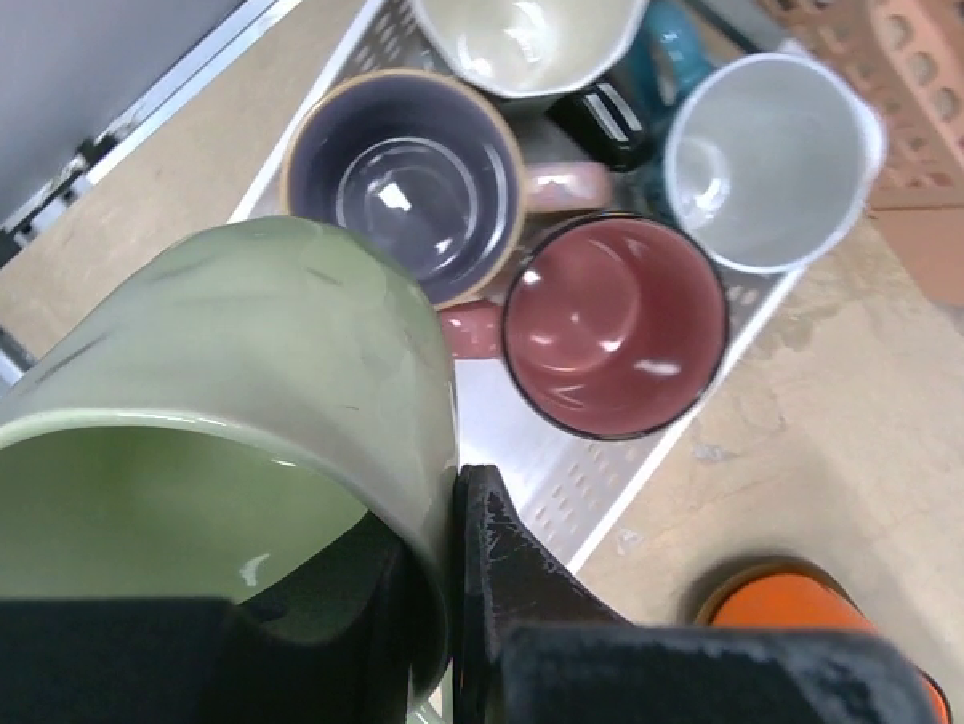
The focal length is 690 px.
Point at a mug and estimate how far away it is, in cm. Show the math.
Location: (407, 172)
Edges: (309, 112), (520, 236)
Size in pixels = √((520 - 309)² + (236 - 112)²) = 245 px
Real size ≈ 8.4 cm
Depth = focal length · real size / size in pixels = 690 · 8.4 / 245 = 23.7 cm
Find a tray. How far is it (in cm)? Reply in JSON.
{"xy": [577, 478], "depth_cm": 35.8}
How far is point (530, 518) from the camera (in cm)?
37.3
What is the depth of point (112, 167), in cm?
35.1
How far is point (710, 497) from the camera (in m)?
0.41
